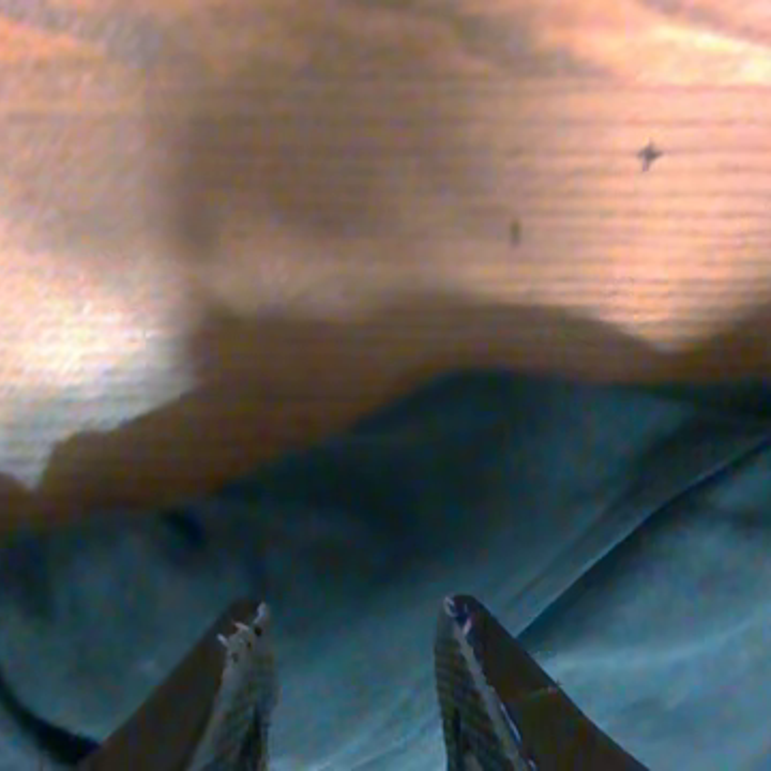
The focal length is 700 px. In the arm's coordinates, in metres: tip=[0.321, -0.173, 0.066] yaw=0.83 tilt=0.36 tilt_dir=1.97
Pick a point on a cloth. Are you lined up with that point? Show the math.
Cloth: at (744, 547)
Going straight down, the gripper lands at: (310, 503)
Error right in the image ≈ 0.100 m
Error up in the image ≈ -0.010 m
Image right, in the arm's axes = (cos(yaw), sin(yaw)) = (cos(0.83), sin(0.83)) = (0.675, 0.738)
Image up, in the arm's axes = (-sin(yaw), cos(yaw)) = (-0.738, 0.675)
Move = error right × image right + error up × image up = 0.100 × (0.675, 0.738) + (-0.010) × (-0.738, 0.675) = (0.075, 0.067) m
Target = tip + move = (0.321, -0.173) + (0.075, 0.067) = (0.396, -0.106) m
Distance to move = √(0.075² + 0.067²) = 0.101 m
Lined up (within 0.02 m)? 0.101 ≥ 0.02, so no
